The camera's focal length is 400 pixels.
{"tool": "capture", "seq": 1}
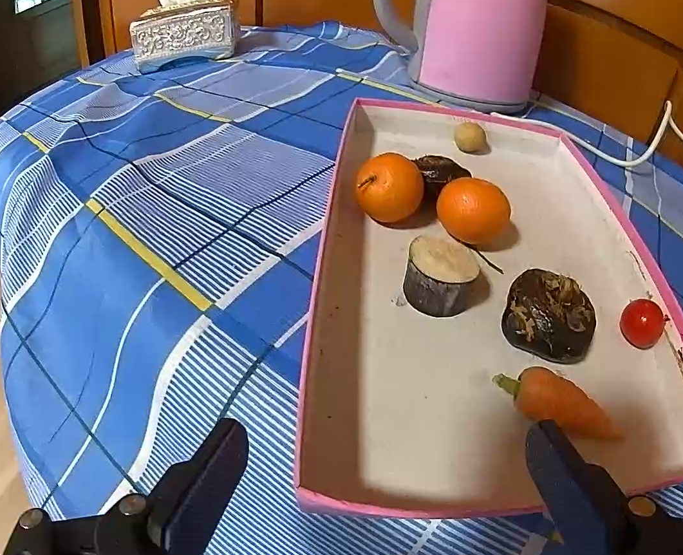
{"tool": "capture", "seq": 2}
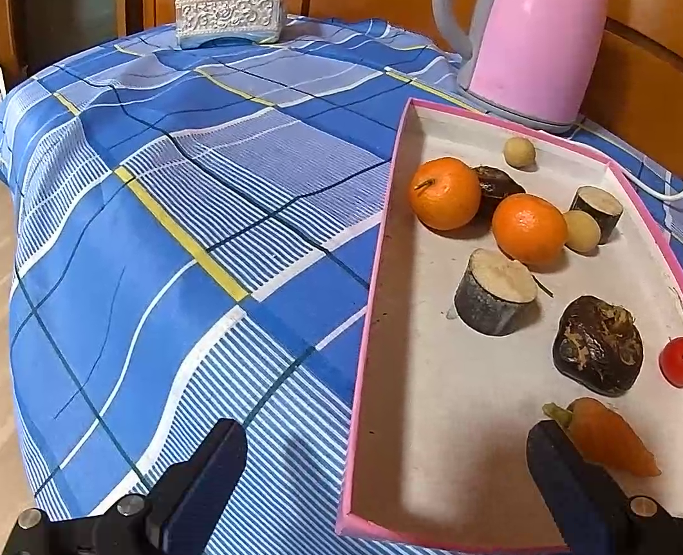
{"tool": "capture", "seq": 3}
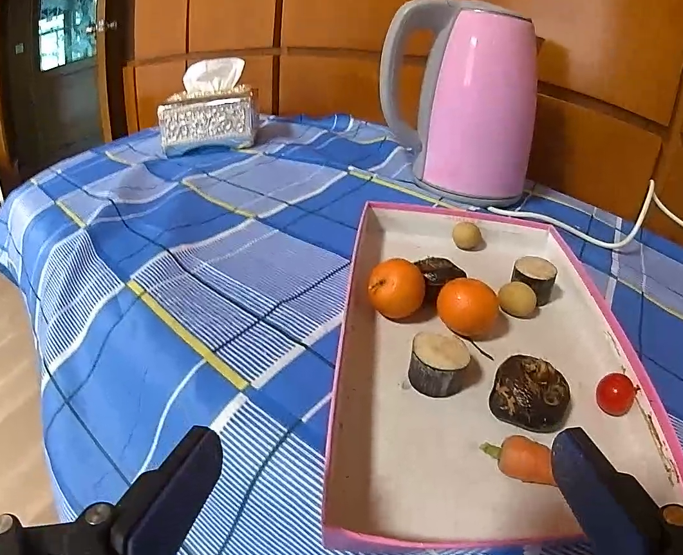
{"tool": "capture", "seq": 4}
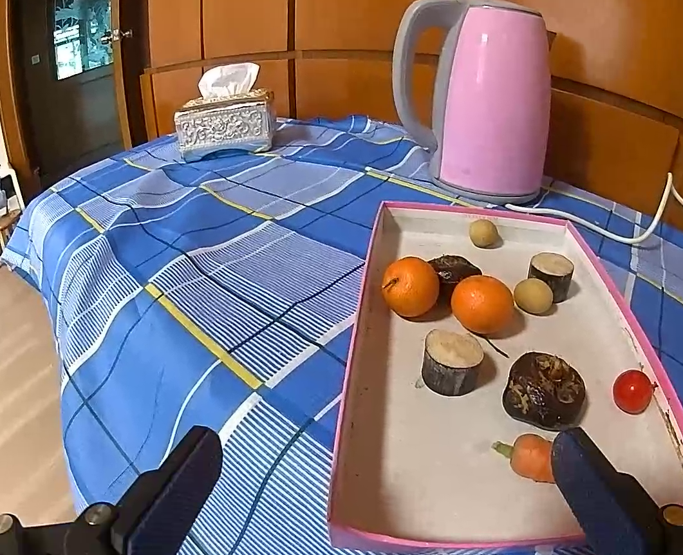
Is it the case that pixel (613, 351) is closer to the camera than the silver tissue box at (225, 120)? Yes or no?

yes

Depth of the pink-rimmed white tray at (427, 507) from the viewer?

0.152 m

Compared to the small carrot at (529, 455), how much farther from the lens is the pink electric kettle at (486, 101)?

0.221 m

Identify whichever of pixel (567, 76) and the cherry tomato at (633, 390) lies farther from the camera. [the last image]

pixel (567, 76)

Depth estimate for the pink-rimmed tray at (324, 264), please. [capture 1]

0.166 m

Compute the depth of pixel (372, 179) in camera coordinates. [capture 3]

0.483 m

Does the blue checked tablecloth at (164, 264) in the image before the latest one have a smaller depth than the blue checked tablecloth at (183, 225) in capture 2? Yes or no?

no

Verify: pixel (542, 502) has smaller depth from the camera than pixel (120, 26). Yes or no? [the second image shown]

yes

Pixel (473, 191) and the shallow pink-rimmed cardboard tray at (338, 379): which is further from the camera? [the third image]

pixel (473, 191)

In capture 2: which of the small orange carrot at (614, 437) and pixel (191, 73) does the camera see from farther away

pixel (191, 73)

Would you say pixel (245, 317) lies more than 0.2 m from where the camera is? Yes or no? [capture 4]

yes

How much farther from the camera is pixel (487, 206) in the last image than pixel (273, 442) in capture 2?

0.281 m

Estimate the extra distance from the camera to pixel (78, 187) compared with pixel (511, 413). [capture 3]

0.337 m

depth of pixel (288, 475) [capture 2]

0.127 m

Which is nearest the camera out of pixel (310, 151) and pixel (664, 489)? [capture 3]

pixel (664, 489)

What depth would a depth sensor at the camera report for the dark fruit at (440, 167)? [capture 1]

0.228 m

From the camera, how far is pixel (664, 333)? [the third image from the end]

0.173 m

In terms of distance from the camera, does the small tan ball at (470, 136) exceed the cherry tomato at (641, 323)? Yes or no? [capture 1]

yes

